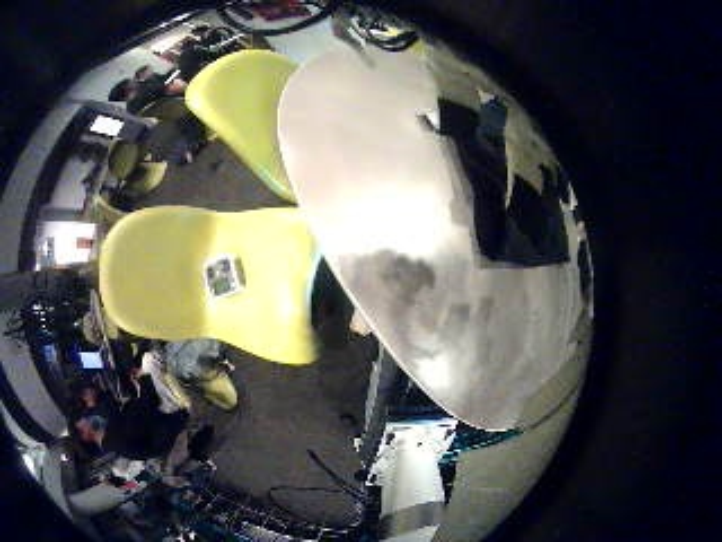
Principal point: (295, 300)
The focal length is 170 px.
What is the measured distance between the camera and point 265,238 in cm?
52.9

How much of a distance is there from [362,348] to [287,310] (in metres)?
0.621

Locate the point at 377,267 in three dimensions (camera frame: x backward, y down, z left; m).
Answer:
(-0.144, -0.030, -0.077)

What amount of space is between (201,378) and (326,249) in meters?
1.175

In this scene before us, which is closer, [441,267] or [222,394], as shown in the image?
[441,267]

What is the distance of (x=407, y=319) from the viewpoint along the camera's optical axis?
0.138 m

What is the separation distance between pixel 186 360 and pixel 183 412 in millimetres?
333

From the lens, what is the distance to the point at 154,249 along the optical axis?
43.1 cm

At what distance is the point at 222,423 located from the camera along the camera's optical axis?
4.026ft

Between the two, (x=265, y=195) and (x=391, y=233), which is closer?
(x=391, y=233)

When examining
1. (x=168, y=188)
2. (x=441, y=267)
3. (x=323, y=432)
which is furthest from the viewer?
(x=168, y=188)

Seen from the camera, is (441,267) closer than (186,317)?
Yes

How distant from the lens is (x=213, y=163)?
47.73 inches

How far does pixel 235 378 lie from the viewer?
1.250 meters

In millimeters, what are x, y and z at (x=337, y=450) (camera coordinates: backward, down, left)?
(-1006, 1162, -332)

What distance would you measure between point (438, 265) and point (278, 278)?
0.444 metres

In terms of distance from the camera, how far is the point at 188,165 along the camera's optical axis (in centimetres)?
133.8

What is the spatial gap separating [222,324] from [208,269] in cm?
21.6

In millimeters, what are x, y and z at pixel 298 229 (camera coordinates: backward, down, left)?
(-490, -217, -14)

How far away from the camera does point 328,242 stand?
15.8 cm

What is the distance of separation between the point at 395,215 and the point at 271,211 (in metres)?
0.465

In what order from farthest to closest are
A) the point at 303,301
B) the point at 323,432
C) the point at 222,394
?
the point at 222,394, the point at 323,432, the point at 303,301

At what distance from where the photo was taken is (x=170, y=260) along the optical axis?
49.5 cm
